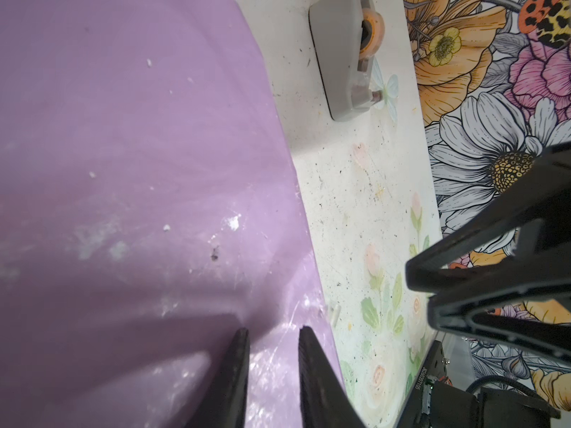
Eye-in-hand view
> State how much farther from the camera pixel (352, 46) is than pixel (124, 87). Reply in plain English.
The difference in camera distance, pixel (352, 46) minus pixel (124, 87), is 17.5 centimetres.
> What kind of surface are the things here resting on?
They're on a pale surface printed with faint flowers and green leaves.
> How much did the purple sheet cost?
I can't tell its price from a photo.
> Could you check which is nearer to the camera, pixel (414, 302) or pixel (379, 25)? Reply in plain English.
Between pixel (414, 302) and pixel (379, 25), the lens is nearest to pixel (379, 25).
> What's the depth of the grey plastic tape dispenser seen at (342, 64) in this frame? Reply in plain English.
The range from the camera to the grey plastic tape dispenser seen at (342, 64) is 24.9 centimetres.
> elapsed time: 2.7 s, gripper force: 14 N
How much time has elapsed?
2.7 seconds
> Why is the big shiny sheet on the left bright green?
It isn't green; the big shiny sheet is light purple.
